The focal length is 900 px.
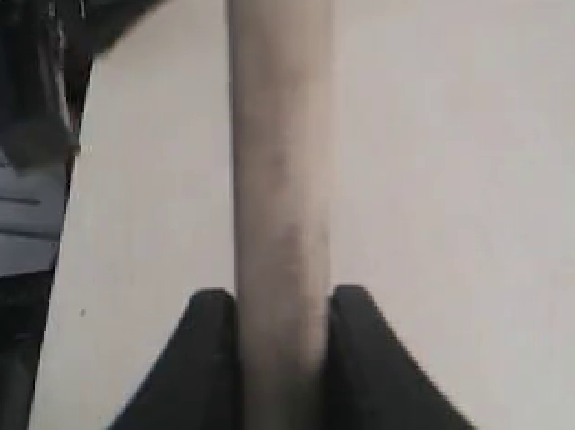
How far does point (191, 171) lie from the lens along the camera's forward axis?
0.614 m

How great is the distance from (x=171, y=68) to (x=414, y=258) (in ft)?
0.959

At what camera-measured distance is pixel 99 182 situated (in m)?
0.621

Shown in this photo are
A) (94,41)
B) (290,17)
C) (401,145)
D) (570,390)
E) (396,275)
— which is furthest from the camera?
(401,145)

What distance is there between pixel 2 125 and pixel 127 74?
0.461 meters

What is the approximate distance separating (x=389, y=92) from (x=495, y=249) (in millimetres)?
173

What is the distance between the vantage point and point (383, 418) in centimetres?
8.8

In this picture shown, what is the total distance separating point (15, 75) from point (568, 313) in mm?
319

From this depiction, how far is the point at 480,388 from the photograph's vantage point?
1.489 ft

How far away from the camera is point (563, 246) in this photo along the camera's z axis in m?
0.514

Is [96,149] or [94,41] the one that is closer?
[94,41]

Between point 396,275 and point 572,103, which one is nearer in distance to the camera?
point 396,275

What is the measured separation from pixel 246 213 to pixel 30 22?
0.737ft

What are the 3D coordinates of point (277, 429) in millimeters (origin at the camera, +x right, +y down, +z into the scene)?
(-1, 23, 102)

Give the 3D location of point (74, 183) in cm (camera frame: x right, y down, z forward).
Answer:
(-14.8, -2.2, 62.4)

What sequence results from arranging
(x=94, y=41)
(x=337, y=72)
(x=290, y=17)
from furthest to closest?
1. (x=337, y=72)
2. (x=94, y=41)
3. (x=290, y=17)

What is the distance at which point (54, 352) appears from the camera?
51.3cm

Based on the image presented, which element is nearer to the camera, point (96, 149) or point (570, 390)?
point (570, 390)

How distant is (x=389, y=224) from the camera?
54.7 cm

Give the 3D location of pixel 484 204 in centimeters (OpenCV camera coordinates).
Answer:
(11.8, -0.7, 54.8)

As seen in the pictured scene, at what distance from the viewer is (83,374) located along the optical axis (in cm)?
49.8

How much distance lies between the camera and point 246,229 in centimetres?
9.2

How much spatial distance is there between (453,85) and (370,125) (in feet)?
0.237
